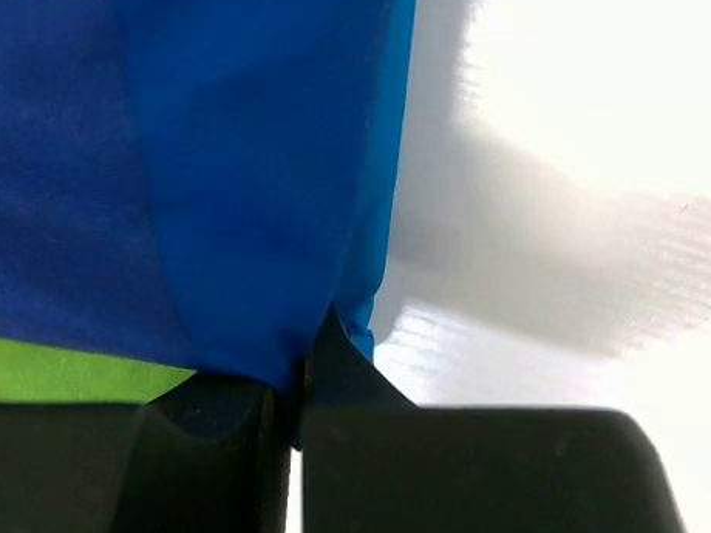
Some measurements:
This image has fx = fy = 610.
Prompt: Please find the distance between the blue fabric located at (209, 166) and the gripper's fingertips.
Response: Around 1.6 inches

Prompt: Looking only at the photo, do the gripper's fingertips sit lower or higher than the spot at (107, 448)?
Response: Higher

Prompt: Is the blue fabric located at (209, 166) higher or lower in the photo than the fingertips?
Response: Higher

